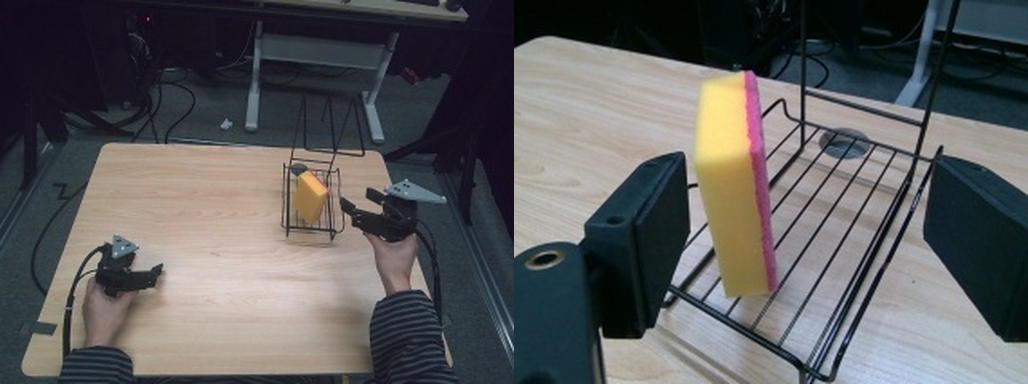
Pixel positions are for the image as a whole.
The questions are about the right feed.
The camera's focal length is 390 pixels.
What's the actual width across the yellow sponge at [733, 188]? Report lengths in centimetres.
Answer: 2.9 centimetres
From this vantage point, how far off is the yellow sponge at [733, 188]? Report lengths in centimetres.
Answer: 17.1 centimetres
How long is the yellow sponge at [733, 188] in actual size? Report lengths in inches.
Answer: 4.9 inches
